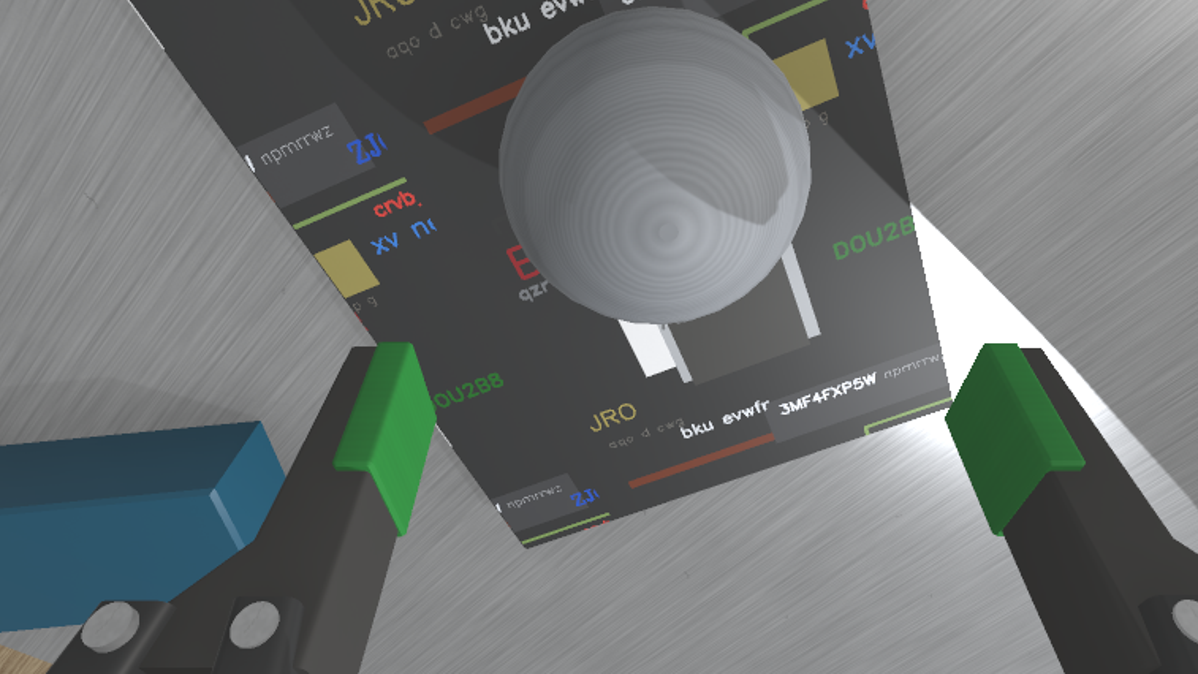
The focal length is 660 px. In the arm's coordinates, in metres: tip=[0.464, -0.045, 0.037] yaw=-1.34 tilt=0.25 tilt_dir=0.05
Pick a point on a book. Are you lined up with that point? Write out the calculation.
Book: pixel (418, 233)
Where the gripper would land: (677, 304)
Error right in the image ≈ -0.065 m
Error up in the image ≈ -0.010 m (measured in the arm's xy plane; from this camera angle, the point appears above the landing spot)
Image right, in the arm's axes = (cos(yaw), sin(yaw)) = (cos(-1.34), sin(-1.34)) = (0.229, -0.973)
Image up, in the arm's axes = (-sin(yaw), cos(yaw)) = (0.973, 0.229)
Move = error right × image right + error up × image up = -0.065 × (0.229, -0.973) + (-0.010) × (0.973, 0.229) = (-0.025, 0.061) m
Target = tip + move = (0.464, -0.045) + (-0.025, 0.061) = (0.439, 0.016) m
Distance to move = √((-0.025)² + 0.061²) = 0.066 m
Lined up (within 0.02 m)? 0.066 ≥ 0.02, so no
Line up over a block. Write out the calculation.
Block: pixel (108, 519)
Where the gripper would land: (677, 304)
Error right in the image ≈ -0.169 m
Error up in the image ≈ -0.098 m
Image right, in the arm's axes = (cos(yaw), sin(yaw)) = (cos(-1.34), sin(-1.34)) = (0.229, -0.973)
Image up, in the arm's axes = (-sin(yaw), cos(yaw)) = (0.973, 0.229)
Move = error right × image right + error up × image up = -0.169 × (0.229, -0.973) + (-0.098) × (0.973, 0.229) = (-0.134, 0.142) m
Target = tip + move = (0.464, -0.045) + (-0.134, 0.142) = (0.330, 0.097) m
Distance to move = √((-0.134)² + 0.142²) = 0.195 m
Lined up to begin with (within 0.02 m)? 0.195 ≥ 0.02, so no
